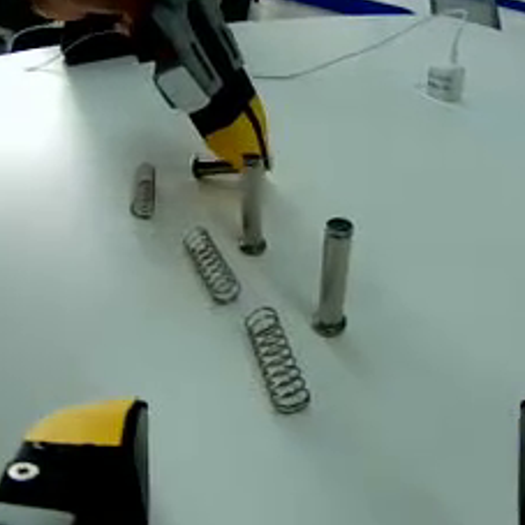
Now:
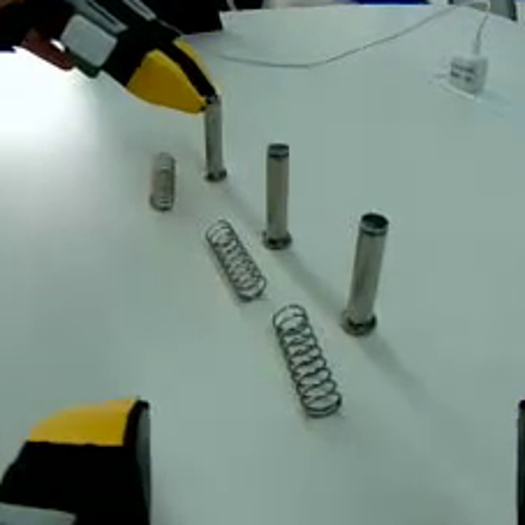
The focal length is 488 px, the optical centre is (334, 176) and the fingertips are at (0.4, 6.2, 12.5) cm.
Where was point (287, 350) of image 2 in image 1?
[259, 350]
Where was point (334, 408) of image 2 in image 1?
[302, 405]
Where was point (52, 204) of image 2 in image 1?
[39, 212]
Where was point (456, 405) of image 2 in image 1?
[424, 403]
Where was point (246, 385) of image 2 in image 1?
[220, 383]
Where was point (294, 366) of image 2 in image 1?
[265, 365]
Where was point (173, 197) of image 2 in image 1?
[153, 206]
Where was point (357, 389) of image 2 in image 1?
[327, 388]
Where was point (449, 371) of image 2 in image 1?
[418, 369]
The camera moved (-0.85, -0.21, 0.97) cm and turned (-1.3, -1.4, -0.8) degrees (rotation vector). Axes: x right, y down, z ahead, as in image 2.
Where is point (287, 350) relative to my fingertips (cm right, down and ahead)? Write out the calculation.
In image 1: (259, 350)
Lens distortion: too large to triangulate
Estimated depth ≈ 19.0 cm
Right of the camera ≈ -1.9 cm
Down from the camera ≈ 7.1 cm
Offset = (right, down, depth) − fingertips = (-1.9, 7.1, 19.0) − (0.4, 6.2, 12.5) = (-2.3, 0.9, 6.5) cm
Would the fingertips close on that exact spot? no
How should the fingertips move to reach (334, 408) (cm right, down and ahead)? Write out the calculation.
In image 1: (302, 405)
Lens distortion: too large to triangulate
Estimated depth ≈ 16.9 cm
Right of the camera ≈ 0.0 cm
Down from the camera ≈ 8.7 cm
Offset = (right, down, depth) − fingertips = (0.0, 8.7, 16.9) − (0.4, 6.2, 12.5) = (-0.4, 2.5, 4.4) cm
Would the fingertips close on that exact spot? no
